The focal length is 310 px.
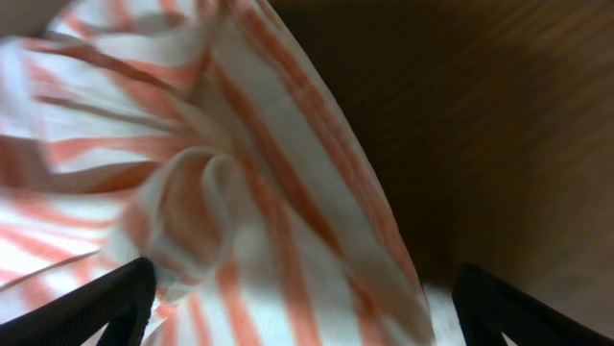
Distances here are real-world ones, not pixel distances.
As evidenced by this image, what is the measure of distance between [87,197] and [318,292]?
98 millimetres

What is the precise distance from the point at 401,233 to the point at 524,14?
74 mm

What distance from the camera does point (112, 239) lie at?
11.8 centimetres

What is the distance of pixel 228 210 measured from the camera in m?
0.109

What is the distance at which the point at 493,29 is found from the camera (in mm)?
91

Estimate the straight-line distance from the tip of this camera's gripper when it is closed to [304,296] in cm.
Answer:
1.3

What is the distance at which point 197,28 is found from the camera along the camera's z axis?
11.2cm

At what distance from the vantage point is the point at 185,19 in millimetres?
113

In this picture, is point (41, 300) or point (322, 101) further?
point (41, 300)

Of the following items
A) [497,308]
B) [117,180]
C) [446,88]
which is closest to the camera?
[497,308]

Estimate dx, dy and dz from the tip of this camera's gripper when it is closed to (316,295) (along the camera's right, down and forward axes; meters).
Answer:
(0.004, 0.007, 0.010)

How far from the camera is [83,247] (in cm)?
12.7

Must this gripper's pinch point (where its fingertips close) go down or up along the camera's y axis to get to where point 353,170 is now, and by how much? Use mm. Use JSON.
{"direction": "up", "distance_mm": 35}

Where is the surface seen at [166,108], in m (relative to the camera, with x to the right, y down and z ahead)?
(-0.051, -0.024, 0.116)

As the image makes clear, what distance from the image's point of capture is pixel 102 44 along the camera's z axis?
12.0 cm

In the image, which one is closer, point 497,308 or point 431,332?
point 497,308

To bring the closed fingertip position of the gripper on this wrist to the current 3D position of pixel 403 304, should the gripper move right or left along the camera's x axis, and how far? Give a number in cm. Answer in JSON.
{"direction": "right", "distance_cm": 3.2}

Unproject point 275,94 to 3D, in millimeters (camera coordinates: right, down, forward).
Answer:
(-10, -26, 107)

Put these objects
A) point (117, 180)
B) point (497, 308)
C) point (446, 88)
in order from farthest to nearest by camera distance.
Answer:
point (117, 180) > point (446, 88) > point (497, 308)

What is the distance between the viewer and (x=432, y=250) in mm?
102

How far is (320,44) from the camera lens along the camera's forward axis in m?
0.105

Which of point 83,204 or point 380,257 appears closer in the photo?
point 380,257

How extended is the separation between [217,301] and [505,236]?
99mm

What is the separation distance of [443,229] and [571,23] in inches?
2.68

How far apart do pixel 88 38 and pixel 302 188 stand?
0.104 meters

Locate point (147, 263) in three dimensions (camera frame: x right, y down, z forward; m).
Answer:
(-0.047, 0.028, 0.093)
